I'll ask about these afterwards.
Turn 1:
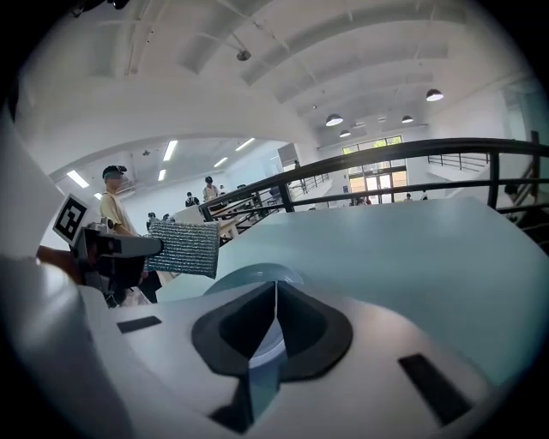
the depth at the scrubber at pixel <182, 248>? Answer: About 7.1 inches
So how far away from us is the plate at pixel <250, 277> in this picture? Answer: About 12.9 inches
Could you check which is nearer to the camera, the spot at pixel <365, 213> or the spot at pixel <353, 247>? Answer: The spot at pixel <353, 247>
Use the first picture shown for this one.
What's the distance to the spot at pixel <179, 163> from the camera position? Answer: About 178.5 inches
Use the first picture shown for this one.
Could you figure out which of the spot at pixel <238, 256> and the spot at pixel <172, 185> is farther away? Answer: The spot at pixel <172, 185>
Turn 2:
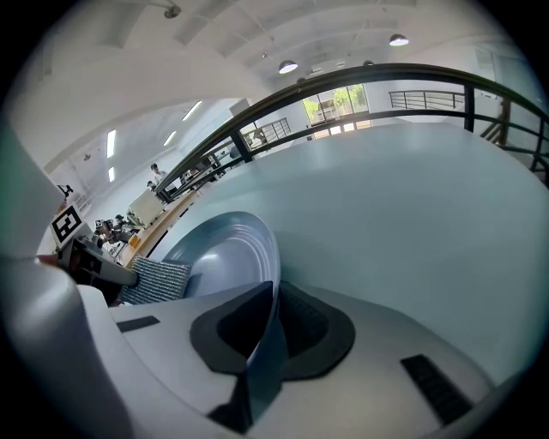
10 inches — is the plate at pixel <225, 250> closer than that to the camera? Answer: Yes
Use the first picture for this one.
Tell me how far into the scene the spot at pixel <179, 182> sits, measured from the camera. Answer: About 202.7 inches
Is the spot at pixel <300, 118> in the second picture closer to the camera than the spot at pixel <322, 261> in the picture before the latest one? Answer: No
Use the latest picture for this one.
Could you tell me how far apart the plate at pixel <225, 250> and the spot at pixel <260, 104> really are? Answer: About 28.2 inches
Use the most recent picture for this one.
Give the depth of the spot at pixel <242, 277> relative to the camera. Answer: About 5.8 inches
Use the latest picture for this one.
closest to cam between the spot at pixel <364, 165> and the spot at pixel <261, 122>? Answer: The spot at pixel <364, 165>
